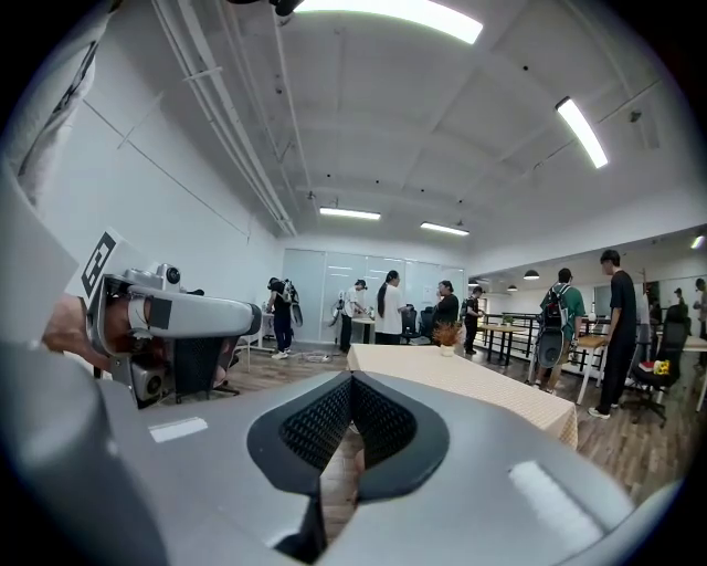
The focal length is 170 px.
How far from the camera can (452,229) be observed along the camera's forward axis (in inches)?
126.19

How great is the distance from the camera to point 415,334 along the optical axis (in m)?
3.711

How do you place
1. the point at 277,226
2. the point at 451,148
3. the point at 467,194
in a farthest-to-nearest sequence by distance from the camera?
1. the point at 277,226
2. the point at 467,194
3. the point at 451,148

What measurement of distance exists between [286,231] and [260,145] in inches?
78.45

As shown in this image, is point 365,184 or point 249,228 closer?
point 249,228

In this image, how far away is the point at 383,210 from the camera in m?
4.112

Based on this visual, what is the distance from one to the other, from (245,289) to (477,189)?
5179 millimetres

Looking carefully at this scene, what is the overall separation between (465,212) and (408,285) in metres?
2.418

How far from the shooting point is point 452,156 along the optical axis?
7.328 ft

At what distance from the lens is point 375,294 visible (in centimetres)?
421.1

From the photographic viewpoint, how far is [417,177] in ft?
9.679

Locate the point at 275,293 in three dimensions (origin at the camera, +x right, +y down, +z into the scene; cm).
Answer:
(-145.2, 14.4, 298.1)

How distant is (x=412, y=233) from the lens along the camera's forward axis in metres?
4.427

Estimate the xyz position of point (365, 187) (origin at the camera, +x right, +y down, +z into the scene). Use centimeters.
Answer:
(27.1, -214.4, 331.4)

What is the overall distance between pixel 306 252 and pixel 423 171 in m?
3.236

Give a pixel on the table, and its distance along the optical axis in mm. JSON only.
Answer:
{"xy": [465, 380], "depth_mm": 702}

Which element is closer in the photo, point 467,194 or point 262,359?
point 262,359

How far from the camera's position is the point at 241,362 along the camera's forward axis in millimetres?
2228
